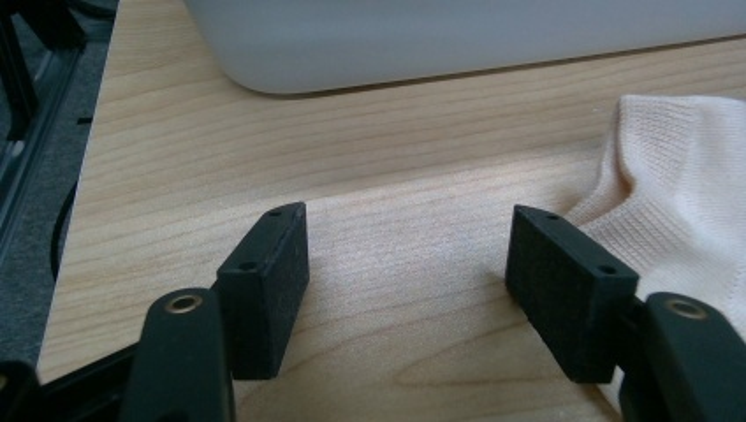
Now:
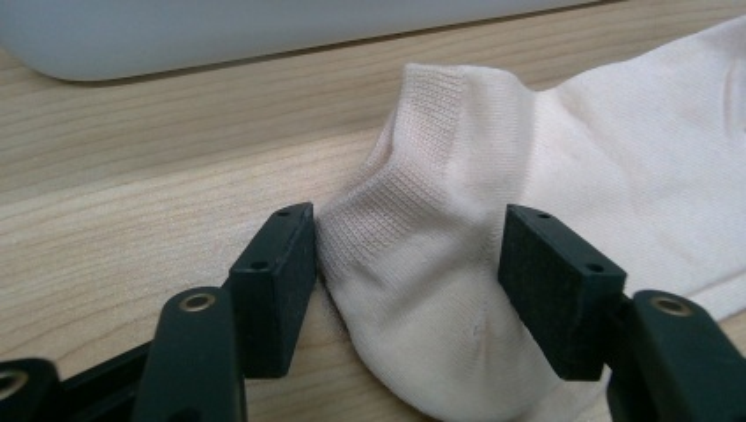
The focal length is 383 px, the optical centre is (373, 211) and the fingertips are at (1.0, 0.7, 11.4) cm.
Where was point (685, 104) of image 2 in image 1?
out of view
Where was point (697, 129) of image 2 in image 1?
out of view
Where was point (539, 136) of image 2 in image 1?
out of view
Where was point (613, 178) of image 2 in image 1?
out of view
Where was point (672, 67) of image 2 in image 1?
out of view
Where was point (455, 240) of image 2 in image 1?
[697, 277]
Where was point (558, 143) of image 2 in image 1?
out of view
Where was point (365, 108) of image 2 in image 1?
[549, 133]
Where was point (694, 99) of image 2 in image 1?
out of view
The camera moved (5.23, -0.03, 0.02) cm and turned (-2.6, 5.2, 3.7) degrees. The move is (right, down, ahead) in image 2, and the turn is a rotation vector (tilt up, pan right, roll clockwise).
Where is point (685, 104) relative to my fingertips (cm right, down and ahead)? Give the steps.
Same point in image 1: out of view, so can't triangulate
Depth ~ 13.8 cm
Right of the camera ~ 11.4 cm
Down from the camera ~ -3.9 cm
Offset = (right, down, depth) - fingertips = (11.4, -3.9, 13.8) - (1.0, 0.7, 11.4) = (10.4, -4.6, 2.4) cm
If I closed now, would that point be between the fingertips? no
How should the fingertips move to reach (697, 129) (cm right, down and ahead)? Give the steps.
Same point in image 1: out of view, so can't triangulate
Depth ~ 13.6 cm
Right of the camera = (x - centre x) * depth / focal length = (697 - 373) * 13.6 / 383 = 11.5 cm
Down from the camera = (y - centre y) * depth / focal length = (129 - 211) * 13.6 / 383 = -2.9 cm
Offset = (right, down, depth) - fingertips = (11.5, -2.9, 13.6) - (1.0, 0.7, 11.4) = (10.5, -3.6, 2.2) cm
If I closed now, would that point be between the fingertips? no
